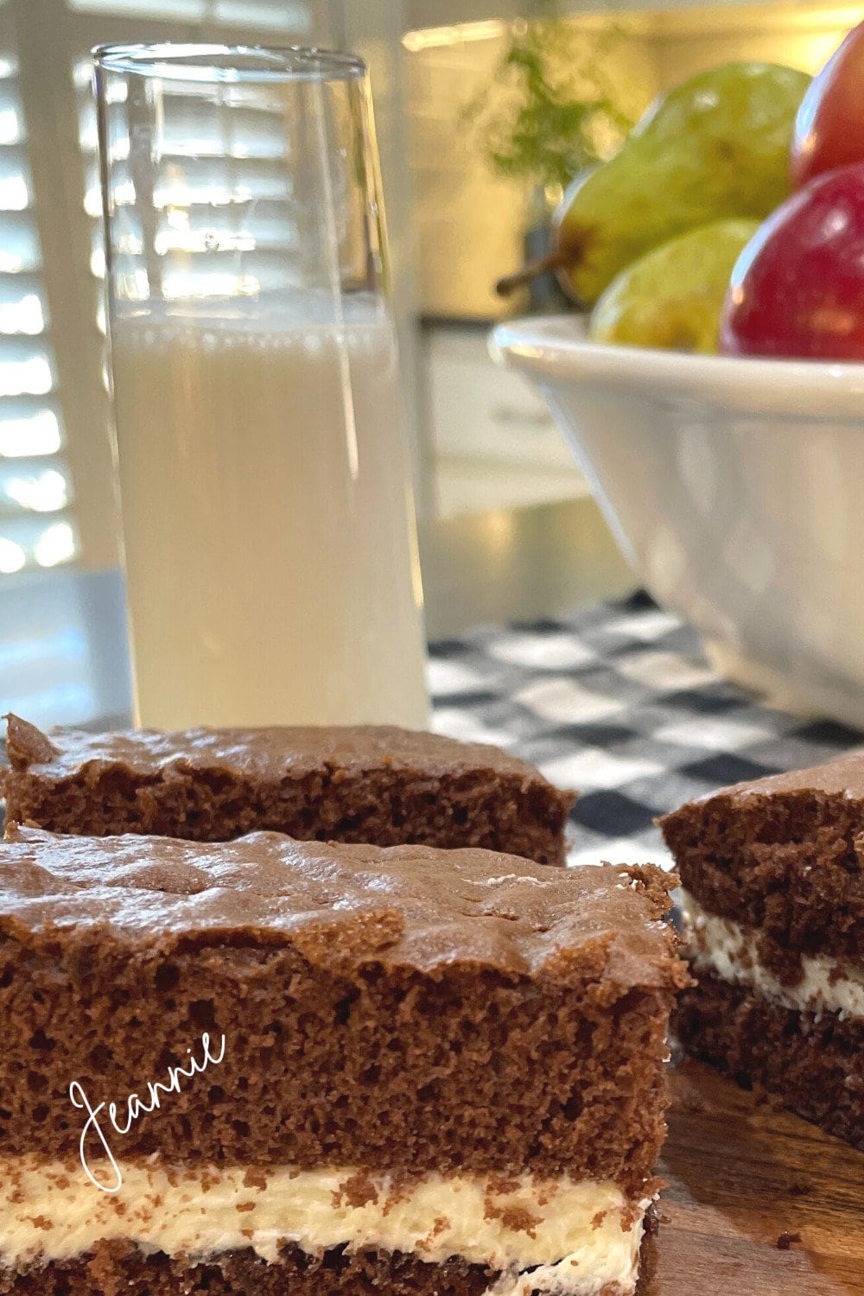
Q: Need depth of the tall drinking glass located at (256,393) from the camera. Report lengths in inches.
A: About 16.2 inches.
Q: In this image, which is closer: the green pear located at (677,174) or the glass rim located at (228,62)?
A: The glass rim.
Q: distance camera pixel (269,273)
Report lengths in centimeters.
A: About 41.2 centimeters.
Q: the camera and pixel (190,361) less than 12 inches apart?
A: No.
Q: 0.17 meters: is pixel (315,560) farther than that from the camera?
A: Yes.
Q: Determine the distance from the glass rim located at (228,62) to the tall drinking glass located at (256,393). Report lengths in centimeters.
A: About 6.7 centimeters.
